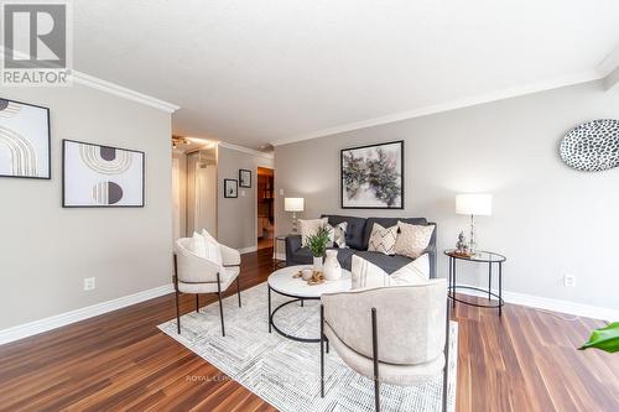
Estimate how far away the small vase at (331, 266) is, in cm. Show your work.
Endpoints: (332, 249), (332, 280)
True size ≈ 27.8 cm
Apparent size = 280 - 249 = 31 px
Focal length ≈ 250 px
Distance = focal length · true size / apparent size = 250 · 27.8 / 31 = 224.2 cm
